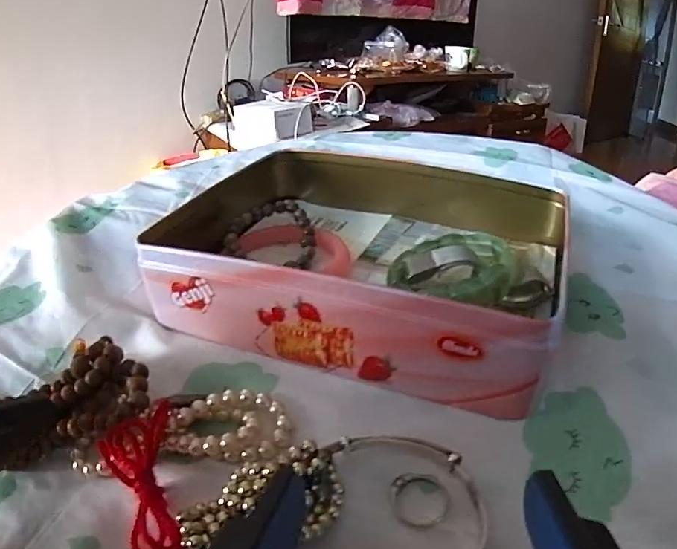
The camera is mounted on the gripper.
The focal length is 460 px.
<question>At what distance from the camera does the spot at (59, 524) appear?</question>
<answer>0.12m</answer>
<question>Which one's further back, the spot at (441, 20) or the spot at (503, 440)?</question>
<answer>the spot at (441, 20)</answer>
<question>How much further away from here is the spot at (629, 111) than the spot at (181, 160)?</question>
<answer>1.66m</answer>
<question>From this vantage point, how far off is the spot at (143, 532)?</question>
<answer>0.12m</answer>
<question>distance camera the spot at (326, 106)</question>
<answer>1.36m</answer>
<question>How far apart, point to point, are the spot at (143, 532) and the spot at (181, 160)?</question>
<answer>1.51m</answer>
